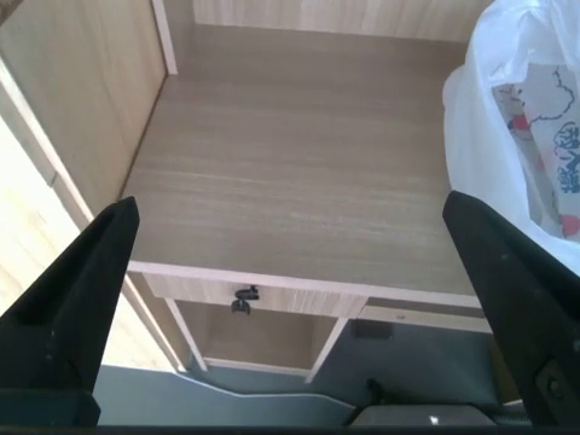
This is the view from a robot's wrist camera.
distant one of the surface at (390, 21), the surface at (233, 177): the surface at (390, 21)
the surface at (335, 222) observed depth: 478 mm
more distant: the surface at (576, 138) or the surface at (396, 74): the surface at (396, 74)
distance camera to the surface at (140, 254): 433 mm
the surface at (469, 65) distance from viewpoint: 470 mm
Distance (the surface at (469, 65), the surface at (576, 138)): 172 mm
